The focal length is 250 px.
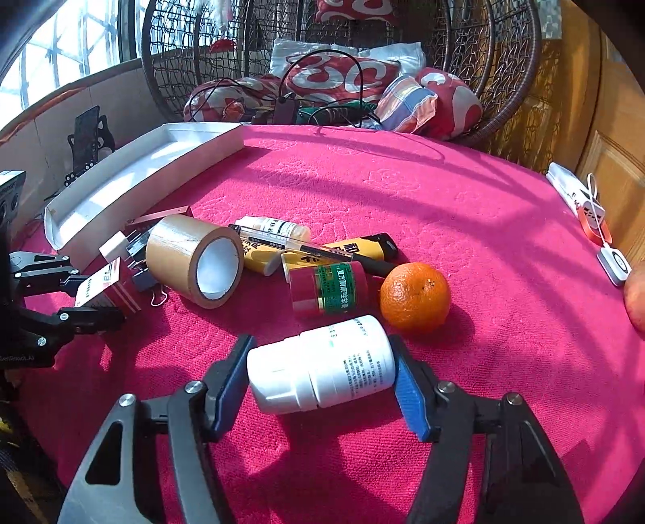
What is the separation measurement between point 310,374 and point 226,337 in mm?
72

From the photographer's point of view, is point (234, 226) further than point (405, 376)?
Yes

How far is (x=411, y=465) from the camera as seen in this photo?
8.7 centimetres

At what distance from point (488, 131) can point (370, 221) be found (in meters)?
0.362

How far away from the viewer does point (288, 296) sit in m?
0.157

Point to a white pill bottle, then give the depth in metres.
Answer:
(323,365), 0.089 metres

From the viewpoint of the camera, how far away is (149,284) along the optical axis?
157 mm

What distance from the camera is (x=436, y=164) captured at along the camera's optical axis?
0.289 meters

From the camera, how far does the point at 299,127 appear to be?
39.3cm

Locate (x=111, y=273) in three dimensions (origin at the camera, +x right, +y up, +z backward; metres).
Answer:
(-0.145, -0.001, -0.128)

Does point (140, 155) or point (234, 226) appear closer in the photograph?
point (234, 226)

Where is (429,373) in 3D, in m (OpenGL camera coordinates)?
(0.042, -0.039, -0.083)

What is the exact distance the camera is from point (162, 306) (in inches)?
5.97

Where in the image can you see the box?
[101,282]

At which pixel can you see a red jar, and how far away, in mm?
(329, 288), 127 mm

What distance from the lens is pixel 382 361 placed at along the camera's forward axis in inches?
3.54

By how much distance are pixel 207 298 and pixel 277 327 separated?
0.149 ft

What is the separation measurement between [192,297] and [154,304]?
55 mm

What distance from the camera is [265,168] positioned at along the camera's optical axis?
0.279m

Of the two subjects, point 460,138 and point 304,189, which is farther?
point 460,138
